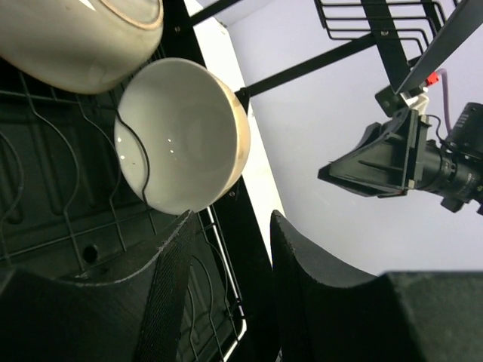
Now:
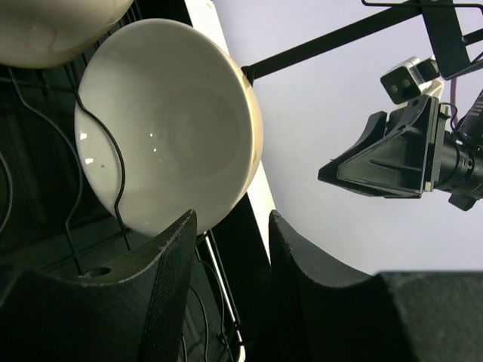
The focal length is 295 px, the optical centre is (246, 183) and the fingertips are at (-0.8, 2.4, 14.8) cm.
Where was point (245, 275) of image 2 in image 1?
[246, 257]
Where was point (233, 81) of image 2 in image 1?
[224, 102]
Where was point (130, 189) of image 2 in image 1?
[153, 180]
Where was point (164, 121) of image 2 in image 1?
[178, 129]
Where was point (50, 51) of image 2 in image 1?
[100, 82]
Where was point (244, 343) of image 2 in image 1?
[246, 317]
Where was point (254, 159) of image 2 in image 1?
[239, 156]
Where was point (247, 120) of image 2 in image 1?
[235, 128]
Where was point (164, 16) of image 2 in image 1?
[179, 54]
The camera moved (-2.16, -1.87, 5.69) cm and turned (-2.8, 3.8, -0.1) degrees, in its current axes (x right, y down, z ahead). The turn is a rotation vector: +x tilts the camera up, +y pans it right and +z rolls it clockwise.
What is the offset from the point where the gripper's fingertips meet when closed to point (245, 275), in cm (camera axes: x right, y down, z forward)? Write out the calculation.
In image 1: (246, 257)
Lens distortion: small
Corrected for the turn = (246, 257) rotated by (2.8, -3.8, 0.1) degrees = (226, 242)
Shift in y = 242 − 275 = -33 px
Pixels from centre = 242 − 183 = 59 px
Depth = (focal length × move down − pixels from centre × move ahead) ÷ shift = (295 × (-1.87) − 59 × 5.69) ÷ (-33) = (-551.65 − 335.71) ÷ (-33) = -887.36 ÷ (-33) = 26.9 cm
Right of the camera = (x − centre x) × depth ÷ focal length = (245 − 246) × 26.9 ÷ 295 = -0.1 cm
Down from the camera = (y − centre y) × depth ÷ focal length = (275 − 183) × 26.9 ÷ 295 = 8.4 cm
Offset = (right, down, depth) − fingertips = (-0.1, 8.4, 26.9) − (-0.8, 2.4, 14.8) = (0.7, 6.0, 12.1) cm
If I closed now, would that point be between the fingertips? no
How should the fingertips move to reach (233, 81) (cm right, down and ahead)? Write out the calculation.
In image 1: (224, 102)
Lens distortion: small
Corrected for the turn = (224, 102) rotated by (2.8, -3.8, 0.1) degrees = (204, 86)
Shift in x = 204 − 233 = -29 px
Pixels from centre = 204 − 246 = -42 px
Depth = (focal length × move right − pixels from centre × move ahead) ÷ shift = (295 × (-2.16) − (-42) × 5.69) ÷ (-29) = (-637.2 − (-238.98)) ÷ (-29) = -398.22 ÷ (-29) = 13.7 cm
Right of the camera = (x − centre x) × depth ÷ focal length = (233 − 246) × 13.7 ÷ 295 = -0.6 cm
Down from the camera = (y − centre y) × depth ÷ focal length = (81 − 183) × 13.7 ÷ 295 = -4.7 cm
Offset = (right, down, depth) − fingertips = (-0.6, -4.7, 13.7) − (-0.8, 2.4, 14.8) = (0.2, -7.1, -1.1) cm
If I closed now, would that point be between the fingertips? no
